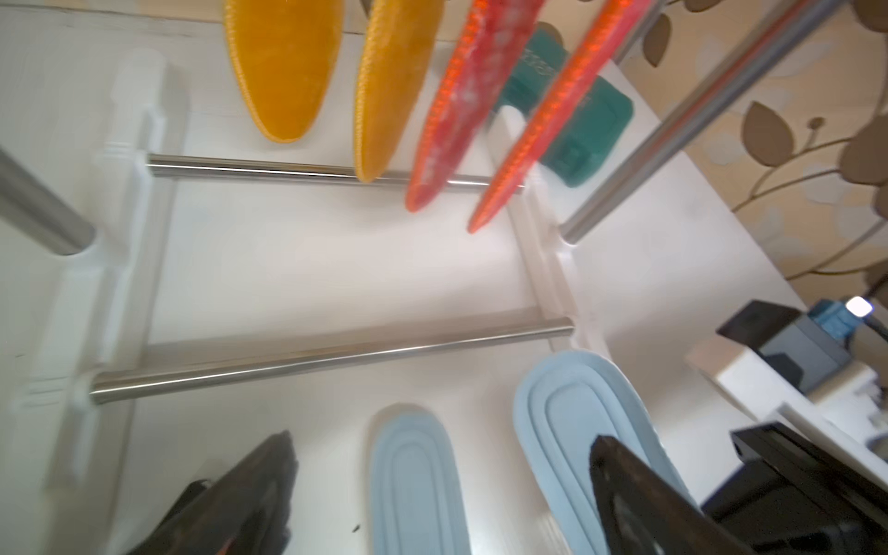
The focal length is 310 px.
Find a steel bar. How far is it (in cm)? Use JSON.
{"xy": [652, 155], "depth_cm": 22.2}
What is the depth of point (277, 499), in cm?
8.7
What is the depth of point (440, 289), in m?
0.304
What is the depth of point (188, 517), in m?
0.063
